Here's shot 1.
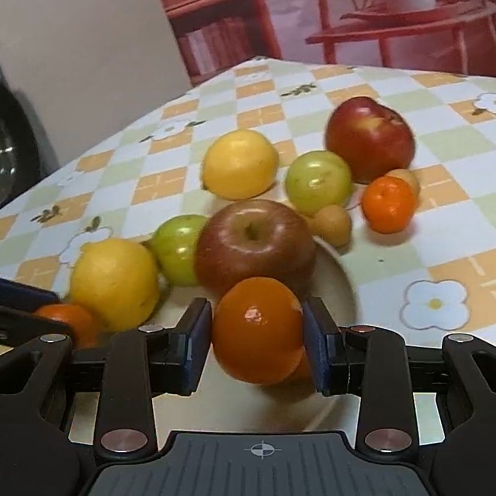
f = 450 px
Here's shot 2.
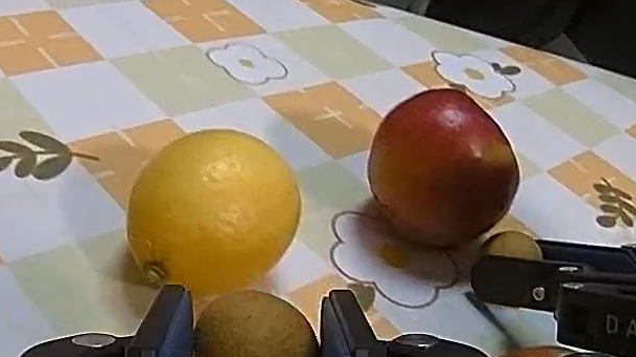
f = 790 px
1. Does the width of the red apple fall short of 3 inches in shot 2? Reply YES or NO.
YES
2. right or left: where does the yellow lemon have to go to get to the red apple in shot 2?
right
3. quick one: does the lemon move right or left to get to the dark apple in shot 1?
right
